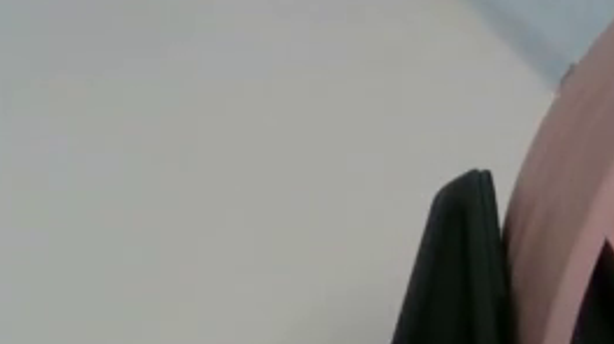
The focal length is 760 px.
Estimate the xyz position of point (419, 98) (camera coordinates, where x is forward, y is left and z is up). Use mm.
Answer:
(639, -95, 61)

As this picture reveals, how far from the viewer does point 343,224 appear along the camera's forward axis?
1.614 feet

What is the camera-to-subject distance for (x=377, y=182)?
0.54 meters

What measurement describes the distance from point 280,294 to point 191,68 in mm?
198

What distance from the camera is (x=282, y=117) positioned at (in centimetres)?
55.2

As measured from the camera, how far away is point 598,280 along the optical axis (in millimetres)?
87

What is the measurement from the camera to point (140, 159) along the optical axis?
0.47m

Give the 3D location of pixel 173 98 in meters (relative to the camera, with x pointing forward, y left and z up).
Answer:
(0.527, 0.083, 0.046)

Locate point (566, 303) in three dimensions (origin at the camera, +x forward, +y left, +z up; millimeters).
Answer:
(74, -26, -13)

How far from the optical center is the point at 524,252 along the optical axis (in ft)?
0.29

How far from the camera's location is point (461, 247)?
0.10 m

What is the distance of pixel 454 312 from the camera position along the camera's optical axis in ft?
0.29

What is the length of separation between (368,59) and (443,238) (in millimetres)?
567

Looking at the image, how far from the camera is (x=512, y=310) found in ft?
0.28

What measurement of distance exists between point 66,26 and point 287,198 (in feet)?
0.61

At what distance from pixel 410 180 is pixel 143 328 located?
0.23 metres
